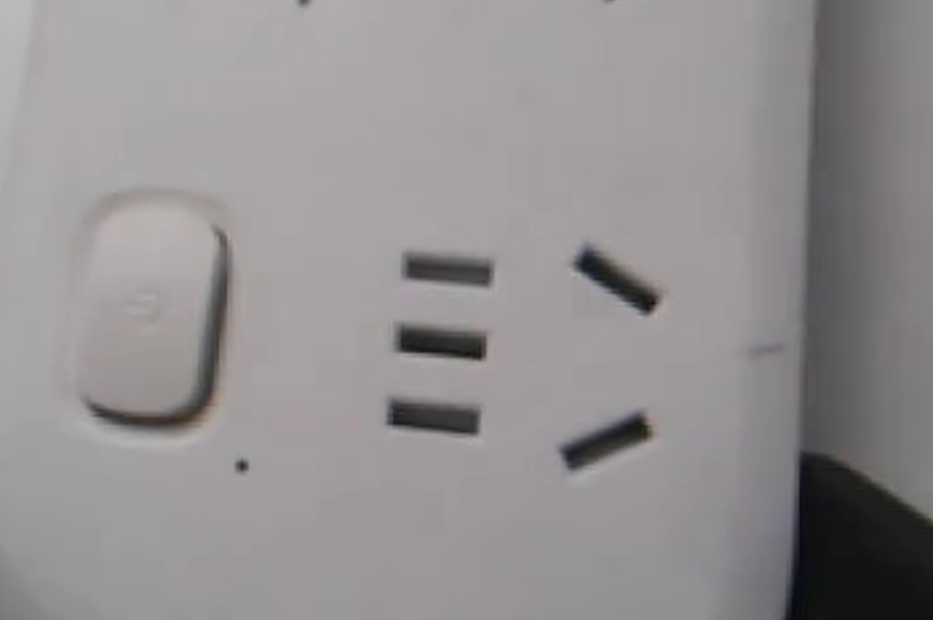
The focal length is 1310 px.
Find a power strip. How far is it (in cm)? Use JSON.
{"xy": [386, 407], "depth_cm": 10.9}
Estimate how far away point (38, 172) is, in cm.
11.9
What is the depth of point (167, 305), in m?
0.112
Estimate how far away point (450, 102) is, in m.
0.115
